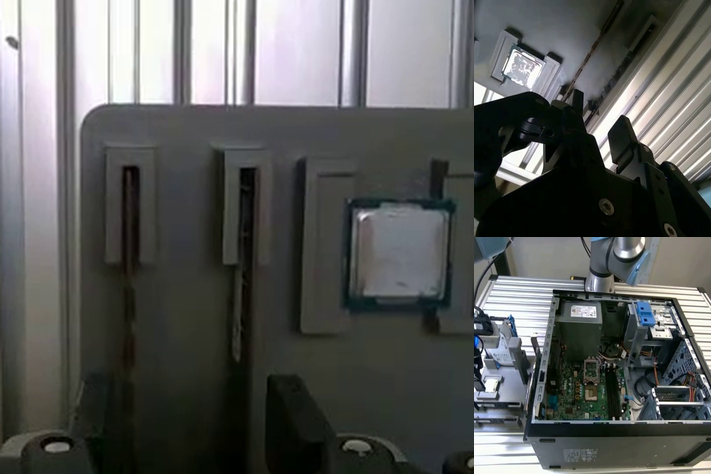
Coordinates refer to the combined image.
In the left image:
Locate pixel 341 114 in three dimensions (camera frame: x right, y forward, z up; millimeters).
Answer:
(35, 240, 41)

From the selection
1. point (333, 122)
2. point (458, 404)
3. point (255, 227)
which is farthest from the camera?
point (458, 404)

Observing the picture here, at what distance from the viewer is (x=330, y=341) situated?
25.0cm

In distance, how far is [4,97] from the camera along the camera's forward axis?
8.94 inches

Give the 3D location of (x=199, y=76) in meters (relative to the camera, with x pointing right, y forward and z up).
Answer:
(-0.013, 0.237, 0.055)

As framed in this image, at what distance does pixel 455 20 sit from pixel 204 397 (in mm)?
157

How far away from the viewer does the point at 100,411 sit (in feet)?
0.429

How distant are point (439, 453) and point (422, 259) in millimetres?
75

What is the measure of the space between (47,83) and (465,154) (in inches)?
5.68

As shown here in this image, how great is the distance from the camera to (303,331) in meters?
0.237

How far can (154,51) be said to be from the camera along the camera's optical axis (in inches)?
9.18

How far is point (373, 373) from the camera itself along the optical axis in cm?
25.5

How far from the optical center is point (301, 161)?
23.6 cm

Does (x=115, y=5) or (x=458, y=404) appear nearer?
(x=115, y=5)

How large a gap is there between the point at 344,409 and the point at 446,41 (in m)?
0.133

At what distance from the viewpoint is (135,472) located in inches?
9.53

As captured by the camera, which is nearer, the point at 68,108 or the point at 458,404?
the point at 68,108
